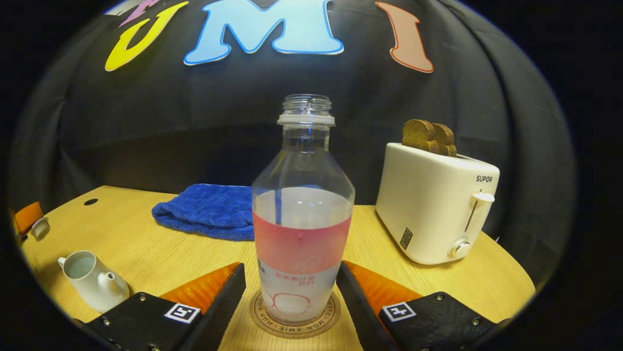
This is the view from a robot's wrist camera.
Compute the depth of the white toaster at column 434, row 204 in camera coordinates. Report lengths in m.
0.183 m
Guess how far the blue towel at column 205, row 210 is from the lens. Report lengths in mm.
270 mm
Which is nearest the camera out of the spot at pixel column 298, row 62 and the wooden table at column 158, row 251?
The wooden table at column 158, row 251
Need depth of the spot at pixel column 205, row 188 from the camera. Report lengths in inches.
14.0 in
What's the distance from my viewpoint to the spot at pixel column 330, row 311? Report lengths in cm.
13.6 cm
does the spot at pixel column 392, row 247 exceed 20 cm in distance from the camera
Yep
